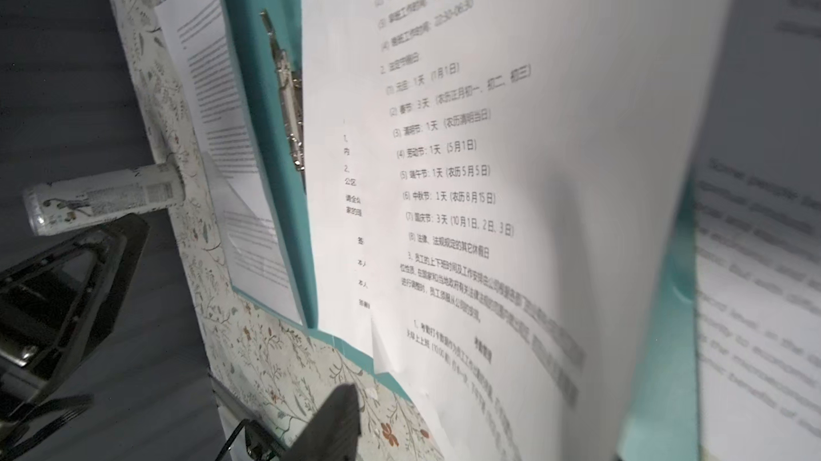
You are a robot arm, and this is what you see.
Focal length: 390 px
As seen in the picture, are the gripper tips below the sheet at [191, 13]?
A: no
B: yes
B
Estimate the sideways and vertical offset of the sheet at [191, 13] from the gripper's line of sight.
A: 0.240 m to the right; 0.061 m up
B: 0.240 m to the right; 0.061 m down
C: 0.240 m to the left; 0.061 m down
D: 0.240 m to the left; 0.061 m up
D
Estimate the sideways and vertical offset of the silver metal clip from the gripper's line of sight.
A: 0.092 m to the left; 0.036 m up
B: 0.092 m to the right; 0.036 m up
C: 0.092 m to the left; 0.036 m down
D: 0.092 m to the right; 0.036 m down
A
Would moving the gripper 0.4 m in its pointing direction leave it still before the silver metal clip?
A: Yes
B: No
B
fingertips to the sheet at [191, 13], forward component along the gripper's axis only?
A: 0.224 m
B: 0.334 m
B
